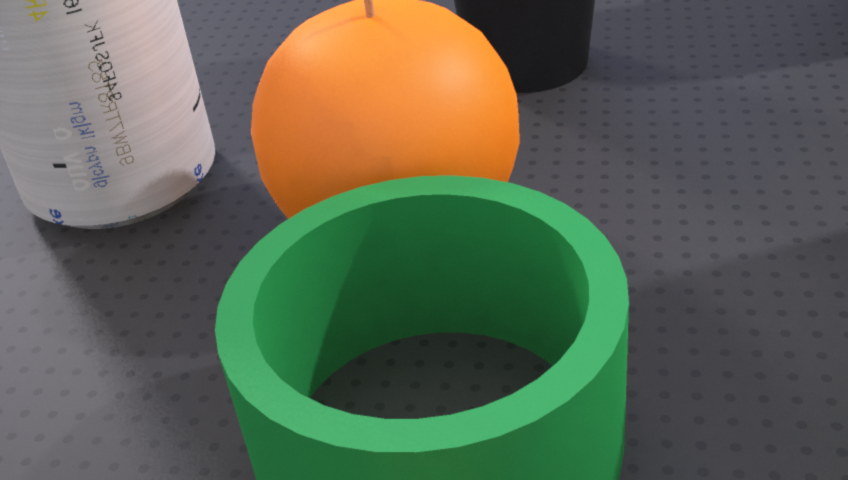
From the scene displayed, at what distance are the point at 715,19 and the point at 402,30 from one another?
19.1 cm

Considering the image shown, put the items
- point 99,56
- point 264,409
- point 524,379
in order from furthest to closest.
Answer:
point 99,56 > point 524,379 > point 264,409

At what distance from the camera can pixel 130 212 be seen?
34.3 centimetres

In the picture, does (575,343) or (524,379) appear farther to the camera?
(524,379)

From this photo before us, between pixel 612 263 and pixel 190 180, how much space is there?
170 mm

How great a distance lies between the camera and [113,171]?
33.2 centimetres

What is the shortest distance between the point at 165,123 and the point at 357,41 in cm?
8.5

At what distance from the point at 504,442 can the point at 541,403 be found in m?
0.011

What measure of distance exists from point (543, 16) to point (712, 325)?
139 millimetres

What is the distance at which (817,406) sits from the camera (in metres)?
0.261

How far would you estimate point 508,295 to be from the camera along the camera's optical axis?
27.9 cm

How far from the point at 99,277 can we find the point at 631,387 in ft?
0.556

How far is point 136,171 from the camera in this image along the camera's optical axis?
1.102 feet

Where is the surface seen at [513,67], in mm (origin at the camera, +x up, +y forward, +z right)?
(64, 388, 33)

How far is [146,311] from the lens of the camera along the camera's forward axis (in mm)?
315

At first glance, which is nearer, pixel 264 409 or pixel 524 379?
pixel 264 409

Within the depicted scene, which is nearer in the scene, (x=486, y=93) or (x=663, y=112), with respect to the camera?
(x=486, y=93)

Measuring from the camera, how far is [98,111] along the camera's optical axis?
0.319m

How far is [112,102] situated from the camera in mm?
320

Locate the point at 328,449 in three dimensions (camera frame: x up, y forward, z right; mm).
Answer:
(-41, 205, -19)

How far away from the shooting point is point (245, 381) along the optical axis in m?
0.219

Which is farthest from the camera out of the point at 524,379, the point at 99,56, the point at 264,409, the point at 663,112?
the point at 663,112

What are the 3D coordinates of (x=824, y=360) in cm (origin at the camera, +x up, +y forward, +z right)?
(-3.1, 27.3, 10.5)
